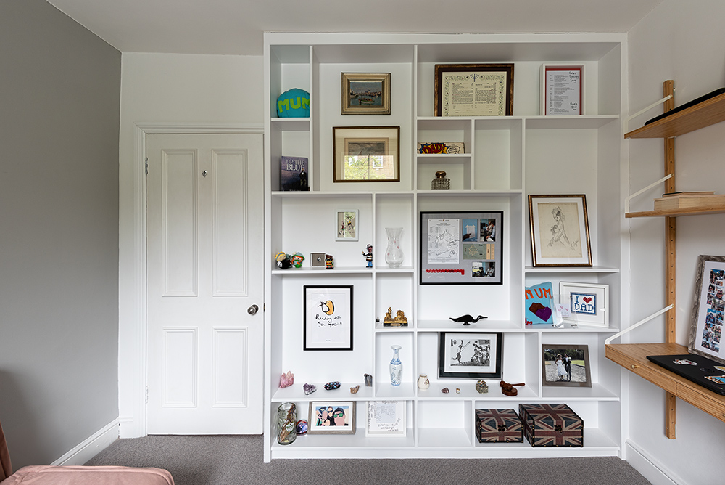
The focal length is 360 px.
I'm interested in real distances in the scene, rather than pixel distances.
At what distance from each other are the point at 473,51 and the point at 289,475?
2.80 metres

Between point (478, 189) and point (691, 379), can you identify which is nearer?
point (691, 379)

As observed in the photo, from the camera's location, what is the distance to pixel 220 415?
2482 mm

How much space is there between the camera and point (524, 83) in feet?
7.85

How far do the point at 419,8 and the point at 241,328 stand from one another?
2255 mm

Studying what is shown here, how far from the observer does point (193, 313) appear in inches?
98.0

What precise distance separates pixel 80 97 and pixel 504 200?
2.71 metres

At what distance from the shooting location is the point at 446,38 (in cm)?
216

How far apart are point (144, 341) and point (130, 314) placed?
0.21 meters

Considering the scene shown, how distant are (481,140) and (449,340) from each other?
135 cm

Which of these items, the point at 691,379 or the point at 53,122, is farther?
the point at 53,122

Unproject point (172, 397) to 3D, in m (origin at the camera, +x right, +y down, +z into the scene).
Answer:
(-1.33, 1.08, 2.49)

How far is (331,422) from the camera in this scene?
2365mm

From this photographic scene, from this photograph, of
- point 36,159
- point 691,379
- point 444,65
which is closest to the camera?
point 691,379

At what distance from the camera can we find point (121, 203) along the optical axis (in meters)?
2.45

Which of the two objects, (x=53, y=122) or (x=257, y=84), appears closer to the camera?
(x=53, y=122)

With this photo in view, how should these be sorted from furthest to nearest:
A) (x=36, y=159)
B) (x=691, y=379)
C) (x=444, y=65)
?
(x=444, y=65) → (x=36, y=159) → (x=691, y=379)

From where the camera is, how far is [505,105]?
2.29m

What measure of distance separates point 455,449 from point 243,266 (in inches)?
71.5

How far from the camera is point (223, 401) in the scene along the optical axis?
8.14ft

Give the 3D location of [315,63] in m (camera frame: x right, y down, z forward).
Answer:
(-0.30, -1.16, 2.33)

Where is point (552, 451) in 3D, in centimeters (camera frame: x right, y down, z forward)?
(117, 129, 221)

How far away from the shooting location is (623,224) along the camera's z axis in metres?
2.15
